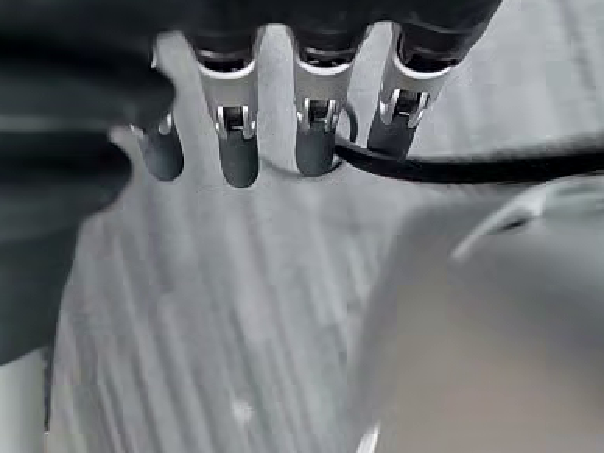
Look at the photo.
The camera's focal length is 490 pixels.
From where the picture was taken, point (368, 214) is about 65.4 cm away.
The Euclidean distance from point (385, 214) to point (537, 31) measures 27.2 cm.
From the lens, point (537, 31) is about 66.2 cm away.
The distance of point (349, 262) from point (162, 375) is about 31.0 cm.
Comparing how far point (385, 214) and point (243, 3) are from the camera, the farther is point (385, 214).
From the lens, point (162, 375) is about 66.9 cm away.
